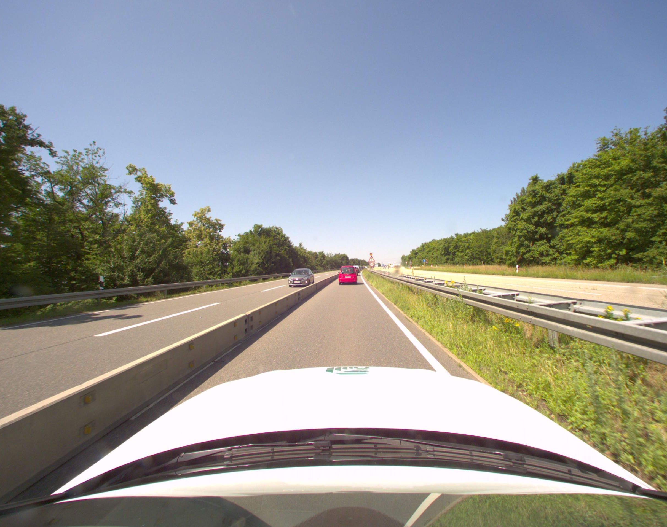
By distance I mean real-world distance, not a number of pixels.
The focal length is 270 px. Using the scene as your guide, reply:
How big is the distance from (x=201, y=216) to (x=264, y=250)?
1011 cm

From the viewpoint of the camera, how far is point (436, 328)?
221 inches

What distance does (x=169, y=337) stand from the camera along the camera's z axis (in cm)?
621

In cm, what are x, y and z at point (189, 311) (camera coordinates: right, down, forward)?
(-536, 176, 1015)

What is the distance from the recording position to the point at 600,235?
61.3 feet

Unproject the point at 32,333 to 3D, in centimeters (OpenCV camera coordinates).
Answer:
(-339, 78, 314)

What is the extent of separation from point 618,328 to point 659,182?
2865cm

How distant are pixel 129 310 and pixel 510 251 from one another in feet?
121

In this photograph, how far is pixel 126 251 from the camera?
59.4ft

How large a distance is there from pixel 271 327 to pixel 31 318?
4324 millimetres

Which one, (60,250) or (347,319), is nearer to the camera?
(347,319)

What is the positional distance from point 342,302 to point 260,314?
535cm

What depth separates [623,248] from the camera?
59.9ft

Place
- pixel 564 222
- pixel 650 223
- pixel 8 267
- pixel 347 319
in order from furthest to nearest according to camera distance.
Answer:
1. pixel 564 222
2. pixel 650 223
3. pixel 8 267
4. pixel 347 319

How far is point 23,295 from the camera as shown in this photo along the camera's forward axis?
3.20 metres

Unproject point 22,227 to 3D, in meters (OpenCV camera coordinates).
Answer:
(-14.38, -1.63, 12.97)

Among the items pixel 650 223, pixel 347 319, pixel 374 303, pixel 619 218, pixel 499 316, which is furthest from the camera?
pixel 619 218

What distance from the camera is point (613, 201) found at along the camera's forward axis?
65.7 feet

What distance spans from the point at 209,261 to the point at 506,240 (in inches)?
1688

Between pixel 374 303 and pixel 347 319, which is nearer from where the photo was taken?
pixel 347 319

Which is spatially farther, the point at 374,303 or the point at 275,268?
the point at 275,268

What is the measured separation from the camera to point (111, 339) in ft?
20.3

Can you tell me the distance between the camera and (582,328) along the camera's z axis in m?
2.95
